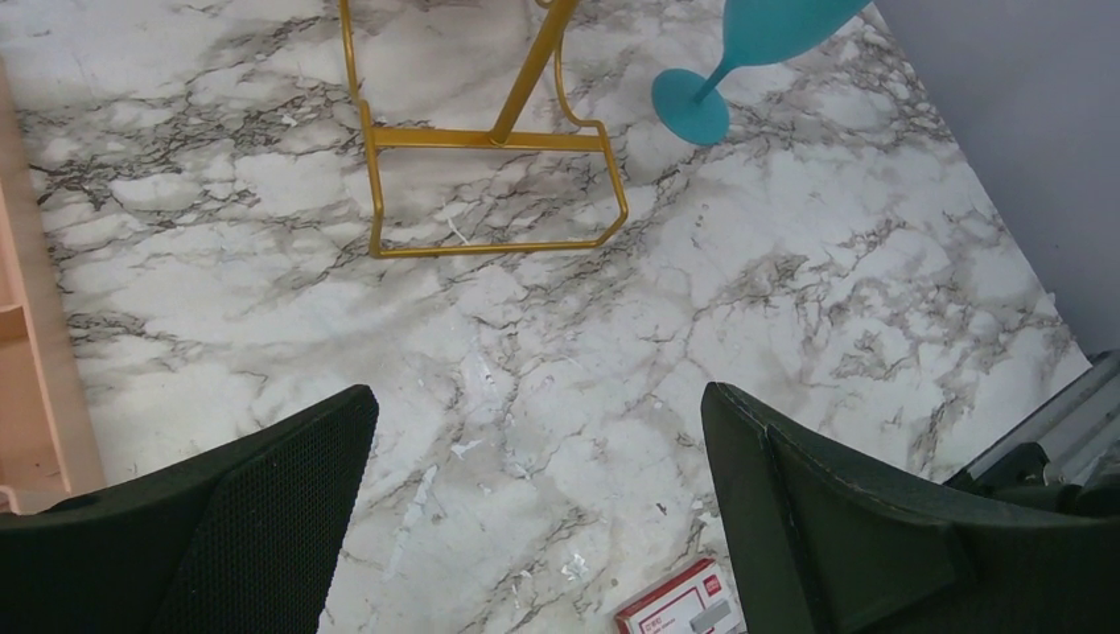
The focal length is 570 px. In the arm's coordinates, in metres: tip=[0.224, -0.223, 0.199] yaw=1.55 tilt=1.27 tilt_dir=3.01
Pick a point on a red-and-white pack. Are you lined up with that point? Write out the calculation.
Red-and-white pack: pixel (686, 606)
Going straight down, the gripper lands at: (427, 477)
Error right in the picture ≈ 0.148 m
Error up in the picture ≈ -0.067 m
Picture right, in the arm's axes = (cos(yaw), sin(yaw)) = (cos(1.55), sin(1.55)) = (0.021, 1.000)
Picture up, in the arm's axes = (-sin(yaw), cos(yaw)) = (-1.000, 0.021)
Move = error right × picture right + error up × picture up = 0.148 × (0.021, 1.000) + (-0.067) × (-1.000, 0.021) = (0.070, 0.147) m
Goal = tip + move = (0.224, -0.223) + (0.070, 0.147) = (0.294, -0.076) m
Length of the move = √(0.070² + 0.147²) = 0.163 m
Lined up (within 0.02 m)? 0.163 ≥ 0.02, so no
